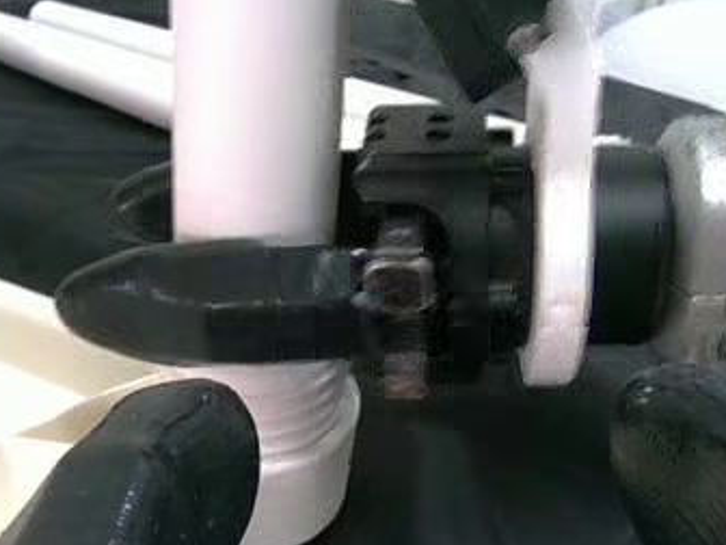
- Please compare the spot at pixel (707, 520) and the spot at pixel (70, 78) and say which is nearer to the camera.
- The spot at pixel (707, 520).
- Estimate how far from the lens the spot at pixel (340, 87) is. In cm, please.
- Roughly 18.4 cm.
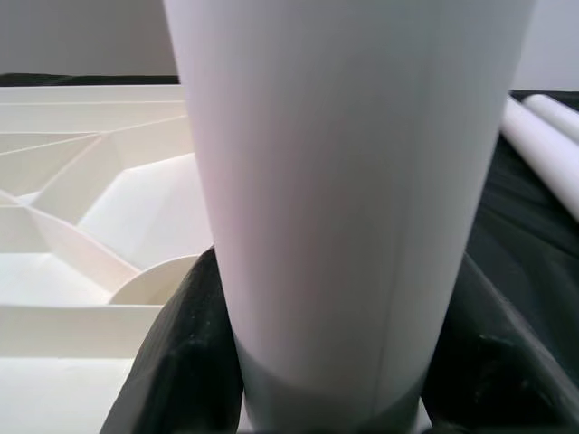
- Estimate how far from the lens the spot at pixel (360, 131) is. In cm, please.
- Roughly 4.4 cm.
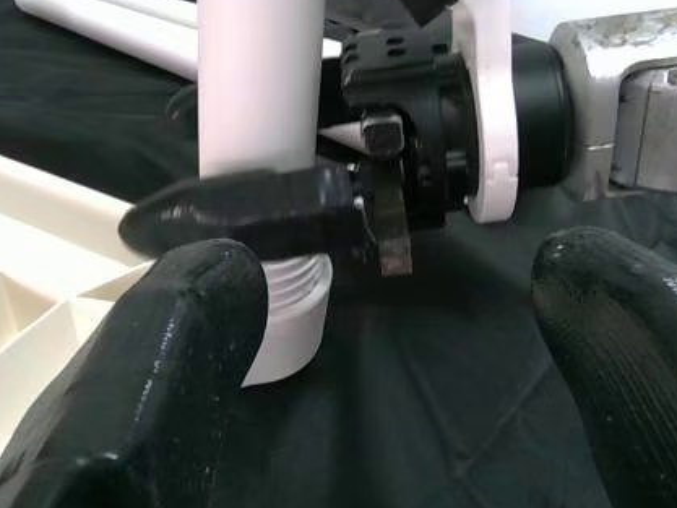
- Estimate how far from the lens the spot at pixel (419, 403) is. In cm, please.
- Roughly 25.9 cm.
